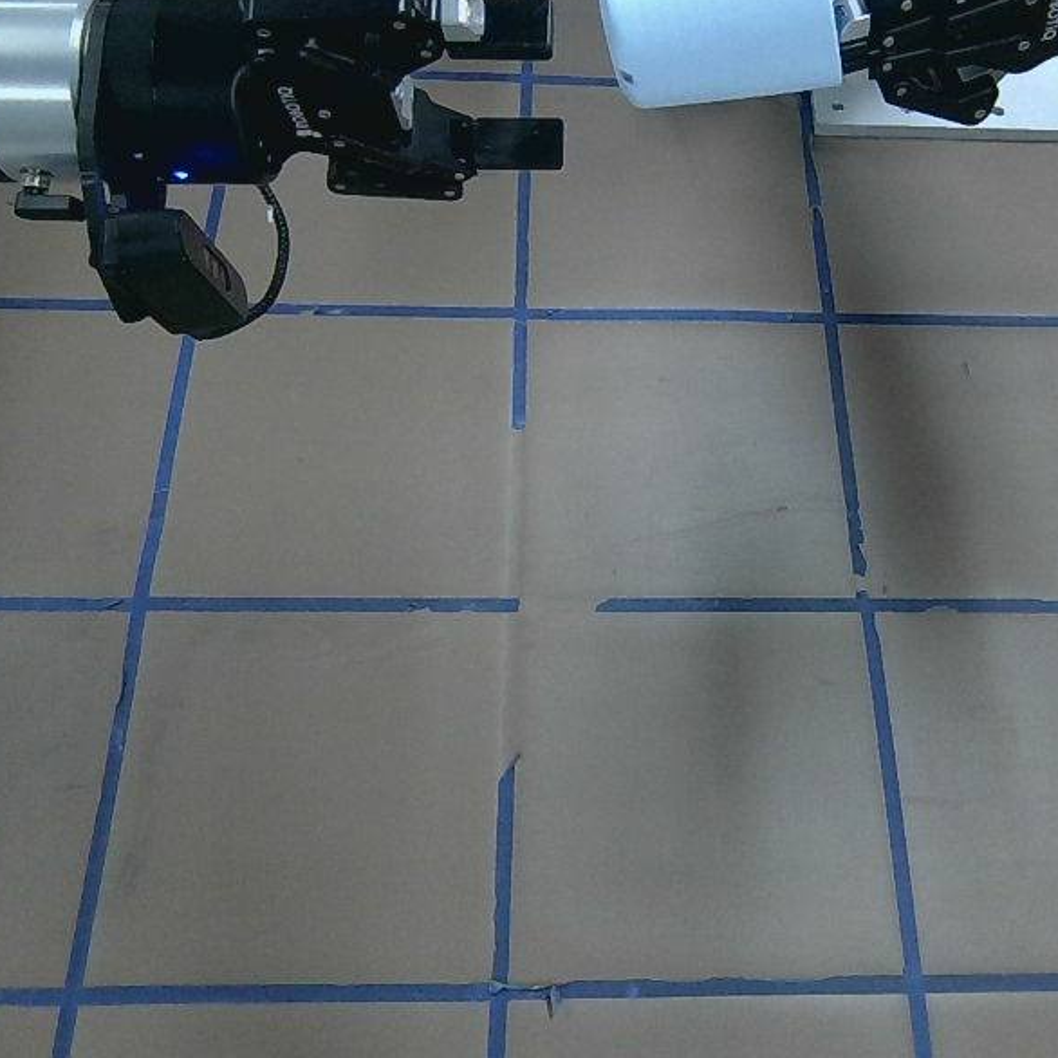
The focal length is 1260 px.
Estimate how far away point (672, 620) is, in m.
0.851
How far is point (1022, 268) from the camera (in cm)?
101.6
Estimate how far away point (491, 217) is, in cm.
101.1
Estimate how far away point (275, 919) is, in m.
0.745
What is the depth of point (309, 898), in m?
0.753
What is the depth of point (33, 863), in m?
0.757
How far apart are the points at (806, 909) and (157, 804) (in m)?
0.403
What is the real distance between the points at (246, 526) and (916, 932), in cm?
50.9
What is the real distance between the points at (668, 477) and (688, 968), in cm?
32.6
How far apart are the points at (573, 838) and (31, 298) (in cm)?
57.1
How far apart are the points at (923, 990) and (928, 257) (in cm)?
54.8
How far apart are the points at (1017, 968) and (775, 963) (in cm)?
14.5
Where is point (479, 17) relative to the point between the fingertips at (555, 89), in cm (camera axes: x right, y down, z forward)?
-2.4, -1.1, -5.4
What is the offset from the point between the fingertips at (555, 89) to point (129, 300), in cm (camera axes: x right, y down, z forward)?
-15.6, 8.7, -3.3
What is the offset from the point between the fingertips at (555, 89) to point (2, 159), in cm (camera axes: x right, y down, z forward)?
-21.1, 3.1, -1.6
